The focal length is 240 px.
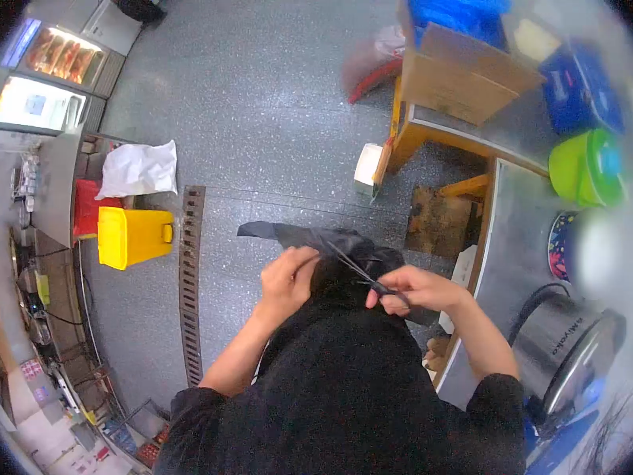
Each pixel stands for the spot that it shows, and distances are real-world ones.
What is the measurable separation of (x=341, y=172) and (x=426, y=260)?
0.750 m

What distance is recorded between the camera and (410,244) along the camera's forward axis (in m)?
1.408

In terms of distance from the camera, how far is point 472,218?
125.8 cm

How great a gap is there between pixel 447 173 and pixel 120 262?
210.2 cm

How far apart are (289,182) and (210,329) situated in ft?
4.117

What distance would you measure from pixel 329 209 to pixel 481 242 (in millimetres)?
953

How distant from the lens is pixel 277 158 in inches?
58.45

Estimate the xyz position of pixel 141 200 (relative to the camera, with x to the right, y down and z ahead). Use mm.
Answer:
(-1319, -281, 1476)

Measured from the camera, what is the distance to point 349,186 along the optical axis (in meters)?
1.421

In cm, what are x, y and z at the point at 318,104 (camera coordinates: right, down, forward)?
(0.9, -84.4, 139.0)

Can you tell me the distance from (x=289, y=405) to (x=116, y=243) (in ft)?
4.650

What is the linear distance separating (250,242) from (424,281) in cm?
140.5

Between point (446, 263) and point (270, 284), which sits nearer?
point (270, 284)

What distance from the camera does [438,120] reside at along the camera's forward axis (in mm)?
568

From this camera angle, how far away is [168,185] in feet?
5.079

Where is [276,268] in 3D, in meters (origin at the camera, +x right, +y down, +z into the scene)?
(-0.055, 0.042, 0.333)

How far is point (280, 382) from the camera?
1.168 ft

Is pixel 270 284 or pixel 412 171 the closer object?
pixel 270 284

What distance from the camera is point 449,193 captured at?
1.295 m

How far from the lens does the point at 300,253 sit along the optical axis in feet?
1.097
